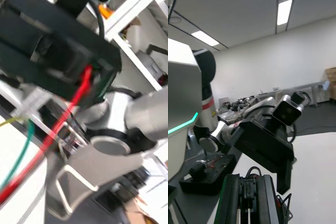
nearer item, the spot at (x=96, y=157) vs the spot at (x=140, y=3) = spot at (x=96, y=157)
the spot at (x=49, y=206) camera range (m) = 1.31
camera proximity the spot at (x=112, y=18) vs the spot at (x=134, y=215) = spot at (x=112, y=18)
